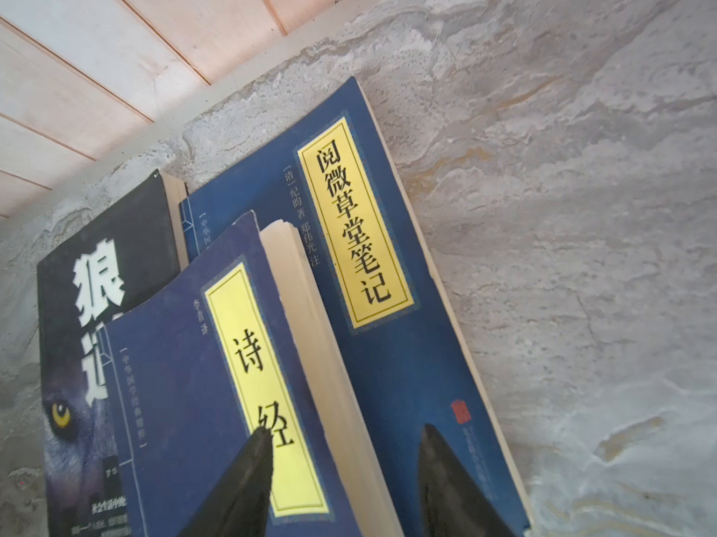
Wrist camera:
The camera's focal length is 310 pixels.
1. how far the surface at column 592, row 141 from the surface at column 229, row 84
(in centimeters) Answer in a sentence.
The segment joining the surface at column 592, row 141 and the surface at column 229, row 84 has a length of 22.6 centimeters.
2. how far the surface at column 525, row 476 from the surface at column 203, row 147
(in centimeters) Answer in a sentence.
The segment joining the surface at column 525, row 476 and the surface at column 203, row 147 has a length of 24.4 centimeters.
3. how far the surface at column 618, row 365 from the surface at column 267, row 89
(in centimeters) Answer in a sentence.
The segment joining the surface at column 618, row 365 and the surface at column 267, row 89 has a length of 22.3 centimeters.
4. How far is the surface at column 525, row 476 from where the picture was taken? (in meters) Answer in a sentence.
The distance between the lens and the surface at column 525, row 476 is 0.123 meters.
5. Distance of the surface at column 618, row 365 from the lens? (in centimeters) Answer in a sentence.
The distance from the camera to the surface at column 618, row 365 is 11.8 centimeters.
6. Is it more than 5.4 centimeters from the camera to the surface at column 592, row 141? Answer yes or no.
Yes
